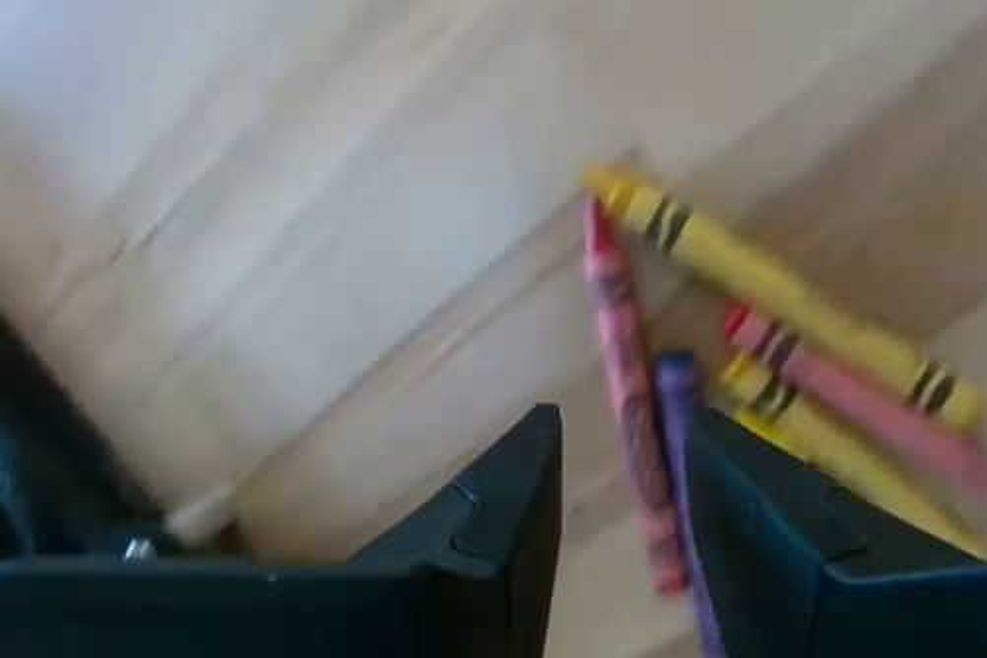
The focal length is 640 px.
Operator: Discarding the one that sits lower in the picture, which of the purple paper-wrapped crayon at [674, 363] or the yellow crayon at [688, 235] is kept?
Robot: the yellow crayon
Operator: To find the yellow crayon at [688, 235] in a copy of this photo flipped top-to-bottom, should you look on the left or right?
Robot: right
